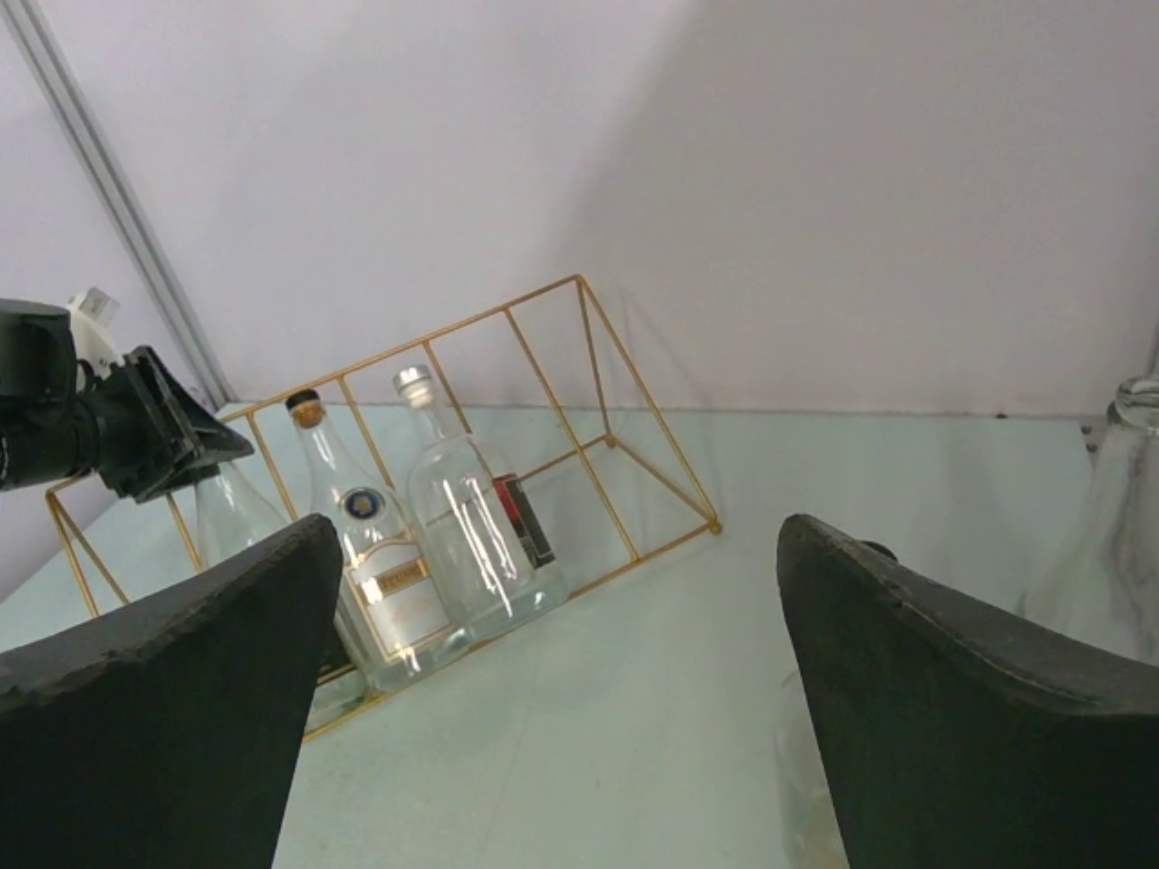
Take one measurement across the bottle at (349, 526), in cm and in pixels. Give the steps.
Real span ≈ 25.0 cm
Endpoints: (288, 403), (423, 673)
Apparent span = √((423 - 288)² + (673 - 403)²) = 302 px
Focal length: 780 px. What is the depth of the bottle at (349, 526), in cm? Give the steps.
Depth = focal length · real span / apparent span = 780 · 25.0 / 302 = 64.6 cm
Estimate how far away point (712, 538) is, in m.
0.739
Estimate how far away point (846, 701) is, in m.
0.113
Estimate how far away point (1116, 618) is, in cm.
34.0
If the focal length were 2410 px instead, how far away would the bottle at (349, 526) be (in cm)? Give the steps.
Depth = focal length · real span / apparent span = 2410 · 25.0 / 302 = 199.5 cm
